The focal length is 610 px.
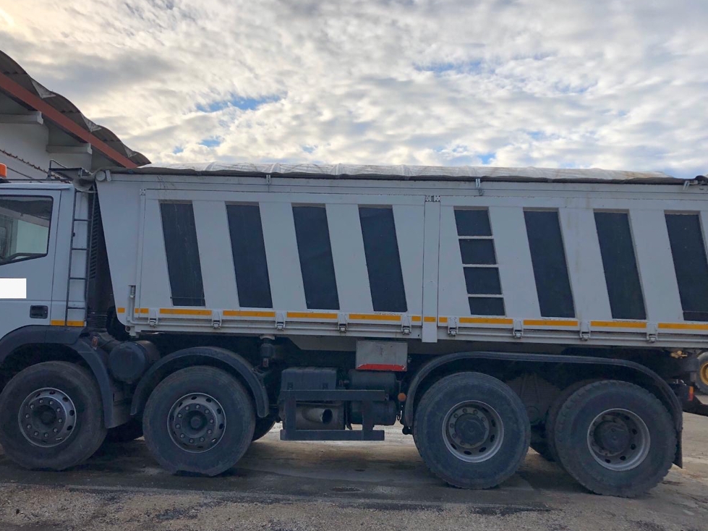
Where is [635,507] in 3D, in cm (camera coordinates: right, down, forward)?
(283, 243, 609)

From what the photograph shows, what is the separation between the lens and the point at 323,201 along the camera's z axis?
667 centimetres

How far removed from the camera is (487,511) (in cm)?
577

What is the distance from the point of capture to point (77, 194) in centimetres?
689

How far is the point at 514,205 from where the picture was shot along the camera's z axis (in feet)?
21.7

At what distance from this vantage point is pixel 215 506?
566 centimetres

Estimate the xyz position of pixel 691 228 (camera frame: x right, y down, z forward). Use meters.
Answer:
(3.56, -0.38, 6.51)

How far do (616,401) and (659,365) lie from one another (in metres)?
0.84

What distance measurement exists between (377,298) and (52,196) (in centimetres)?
386

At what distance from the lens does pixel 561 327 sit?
21.3 ft

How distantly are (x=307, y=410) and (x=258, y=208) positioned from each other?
2317mm

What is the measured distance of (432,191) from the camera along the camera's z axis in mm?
6649

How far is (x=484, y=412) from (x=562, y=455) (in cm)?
91

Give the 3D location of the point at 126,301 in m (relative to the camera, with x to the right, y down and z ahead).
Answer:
(-2.52, 0.40, 6.69)

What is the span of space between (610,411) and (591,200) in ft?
7.40

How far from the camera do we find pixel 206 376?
21.5ft

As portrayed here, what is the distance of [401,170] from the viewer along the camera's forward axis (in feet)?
22.8

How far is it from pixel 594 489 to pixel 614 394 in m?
1.02
